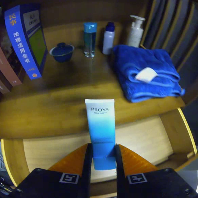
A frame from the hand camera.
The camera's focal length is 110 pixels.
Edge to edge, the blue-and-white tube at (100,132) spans 0.033 m.
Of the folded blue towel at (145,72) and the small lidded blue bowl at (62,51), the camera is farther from the small lidded blue bowl.
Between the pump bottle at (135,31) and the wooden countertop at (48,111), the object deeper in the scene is the pump bottle.
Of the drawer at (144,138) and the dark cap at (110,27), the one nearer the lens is the dark cap.
